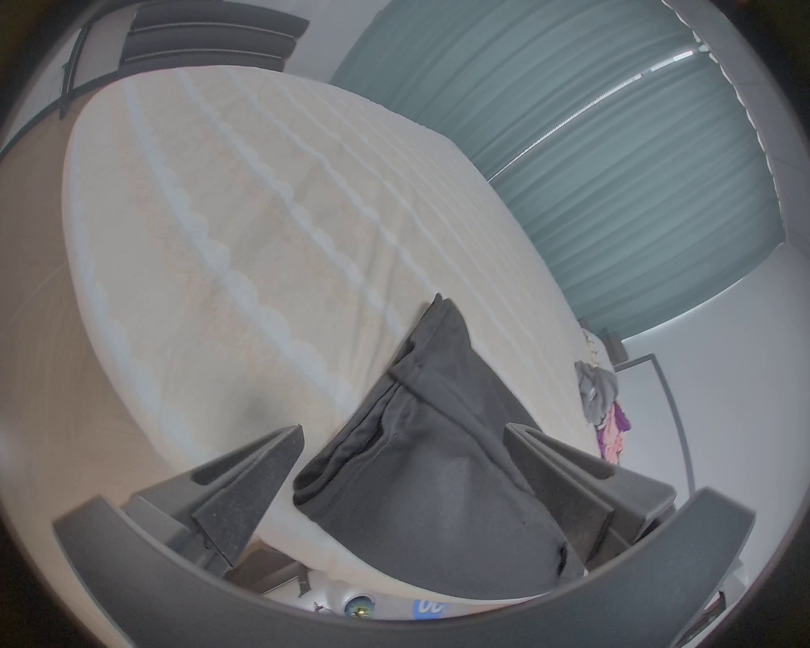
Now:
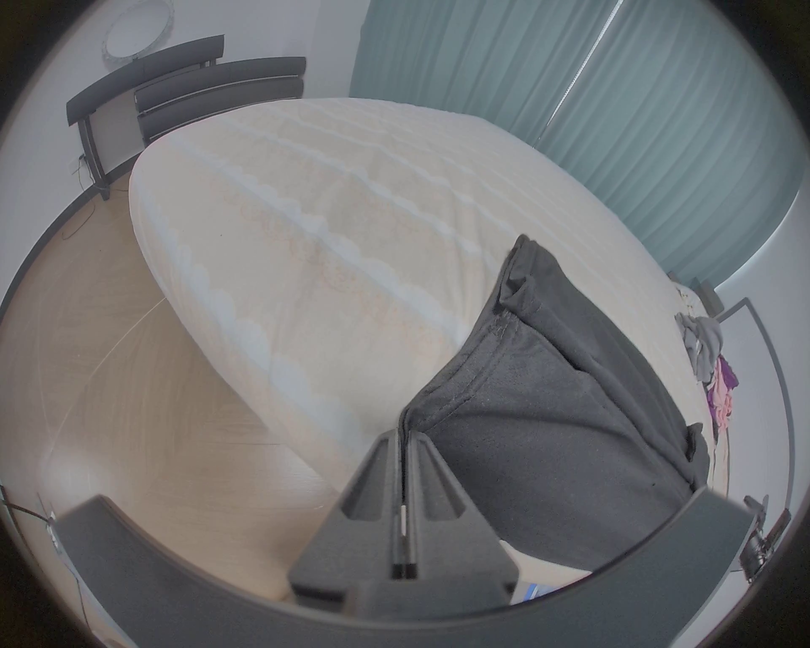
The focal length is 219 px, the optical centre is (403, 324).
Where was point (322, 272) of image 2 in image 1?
[214, 319]
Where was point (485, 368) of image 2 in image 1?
[357, 431]
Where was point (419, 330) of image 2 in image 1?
[300, 391]
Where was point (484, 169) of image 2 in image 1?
[425, 203]
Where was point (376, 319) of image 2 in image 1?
[259, 378]
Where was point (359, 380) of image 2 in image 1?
[238, 437]
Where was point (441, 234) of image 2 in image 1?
[348, 282]
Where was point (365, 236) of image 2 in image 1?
[267, 278]
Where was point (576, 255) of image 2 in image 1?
[486, 308]
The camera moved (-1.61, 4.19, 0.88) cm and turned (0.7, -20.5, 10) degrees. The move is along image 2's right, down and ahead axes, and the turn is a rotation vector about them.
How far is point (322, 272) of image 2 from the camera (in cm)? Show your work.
Same point in image 1: (214, 319)
Lens distortion: too large to triangulate
Depth ≈ 11.6 cm
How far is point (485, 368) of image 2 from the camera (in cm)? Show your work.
Same point in image 1: (357, 431)
Lens distortion: too large to triangulate
Depth ≈ 11.2 cm
